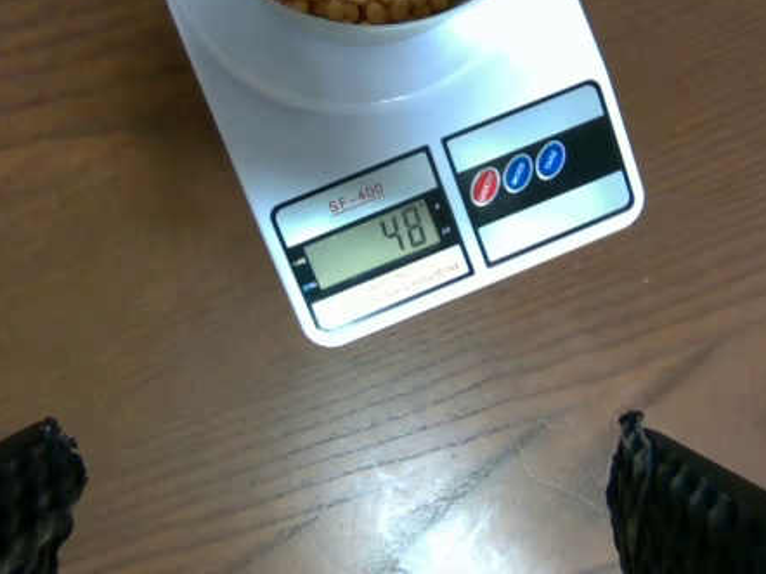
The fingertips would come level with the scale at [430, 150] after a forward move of 148 mm.
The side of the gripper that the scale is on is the right.
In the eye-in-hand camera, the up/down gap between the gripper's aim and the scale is 14 mm up.
